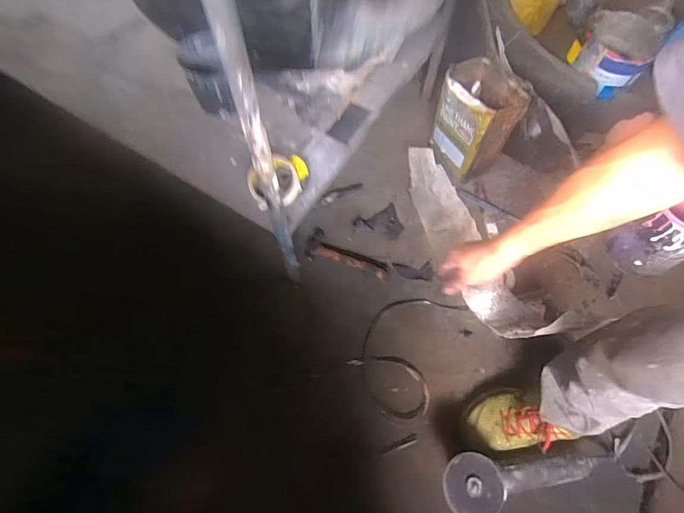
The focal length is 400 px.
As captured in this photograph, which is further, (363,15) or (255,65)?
(255,65)

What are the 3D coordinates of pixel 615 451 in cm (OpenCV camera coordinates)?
(52.2, 37.3, 76.5)

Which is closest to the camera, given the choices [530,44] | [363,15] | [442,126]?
[363,15]

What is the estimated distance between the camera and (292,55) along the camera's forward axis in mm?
780

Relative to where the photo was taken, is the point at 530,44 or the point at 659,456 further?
the point at 530,44

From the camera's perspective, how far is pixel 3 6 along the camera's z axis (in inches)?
34.69

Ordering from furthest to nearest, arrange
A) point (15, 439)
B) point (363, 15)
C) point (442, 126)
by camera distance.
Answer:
point (442, 126), point (15, 439), point (363, 15)

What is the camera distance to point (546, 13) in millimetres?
1178

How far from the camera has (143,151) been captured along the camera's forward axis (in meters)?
0.765

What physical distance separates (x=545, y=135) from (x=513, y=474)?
0.664 metres

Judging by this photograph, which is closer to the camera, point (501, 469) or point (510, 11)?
point (501, 469)

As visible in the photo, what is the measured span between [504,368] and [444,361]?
0.124 m

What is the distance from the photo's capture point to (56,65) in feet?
2.731

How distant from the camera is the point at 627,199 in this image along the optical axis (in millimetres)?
402

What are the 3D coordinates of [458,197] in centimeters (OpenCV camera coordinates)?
(29.1, -14.7, 100.3)

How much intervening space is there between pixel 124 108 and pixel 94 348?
486 mm

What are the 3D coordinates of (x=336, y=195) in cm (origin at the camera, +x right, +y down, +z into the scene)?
(-1.3, -15.3, 100.7)

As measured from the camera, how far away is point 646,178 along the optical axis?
1.236 feet

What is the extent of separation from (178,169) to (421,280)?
0.561m

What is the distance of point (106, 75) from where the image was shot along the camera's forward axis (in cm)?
83.3

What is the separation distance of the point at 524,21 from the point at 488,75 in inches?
18.34

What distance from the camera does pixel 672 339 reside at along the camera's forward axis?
392 millimetres

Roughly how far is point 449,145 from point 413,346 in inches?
19.28
